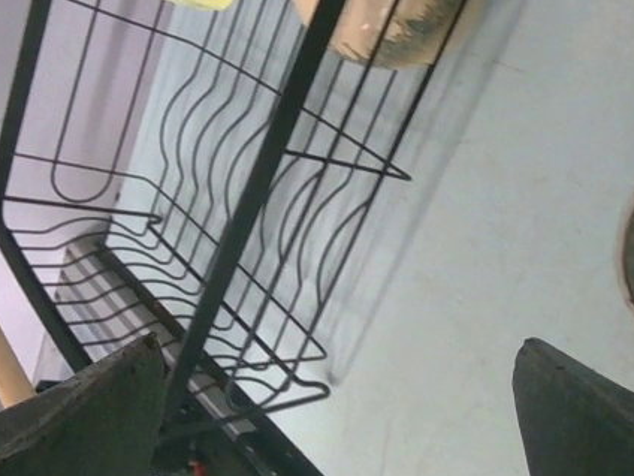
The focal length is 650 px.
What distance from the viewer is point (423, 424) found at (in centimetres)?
41.0

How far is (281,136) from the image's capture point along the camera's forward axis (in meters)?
0.302

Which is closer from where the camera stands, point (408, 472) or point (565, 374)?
point (565, 374)

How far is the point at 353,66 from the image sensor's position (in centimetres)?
47.6

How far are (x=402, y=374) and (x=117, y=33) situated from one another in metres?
0.500

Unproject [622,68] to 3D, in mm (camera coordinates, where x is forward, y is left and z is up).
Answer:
(337, -161, 89)

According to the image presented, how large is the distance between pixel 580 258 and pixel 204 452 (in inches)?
14.61

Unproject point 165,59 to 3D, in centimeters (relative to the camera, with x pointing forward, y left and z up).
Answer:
(65.9, 15.0, 17.7)

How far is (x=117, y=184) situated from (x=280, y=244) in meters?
0.276

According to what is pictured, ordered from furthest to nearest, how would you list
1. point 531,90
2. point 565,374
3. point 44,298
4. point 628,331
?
point 44,298, point 531,90, point 628,331, point 565,374

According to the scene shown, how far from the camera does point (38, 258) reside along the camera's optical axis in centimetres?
76.9

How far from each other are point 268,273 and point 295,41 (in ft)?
0.600

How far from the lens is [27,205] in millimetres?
731

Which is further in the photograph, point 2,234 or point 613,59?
point 2,234

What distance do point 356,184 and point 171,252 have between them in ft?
0.776

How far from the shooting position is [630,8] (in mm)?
337

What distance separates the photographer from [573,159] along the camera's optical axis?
35.3 centimetres

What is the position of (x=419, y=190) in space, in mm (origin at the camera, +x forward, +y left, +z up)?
(426, -68, 30)

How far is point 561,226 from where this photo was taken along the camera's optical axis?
1.163 ft

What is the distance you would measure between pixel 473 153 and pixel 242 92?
242mm

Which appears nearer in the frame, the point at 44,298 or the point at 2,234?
the point at 44,298

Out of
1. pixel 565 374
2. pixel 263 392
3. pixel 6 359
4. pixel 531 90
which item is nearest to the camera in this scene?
pixel 565 374

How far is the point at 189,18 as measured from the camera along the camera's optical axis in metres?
0.631
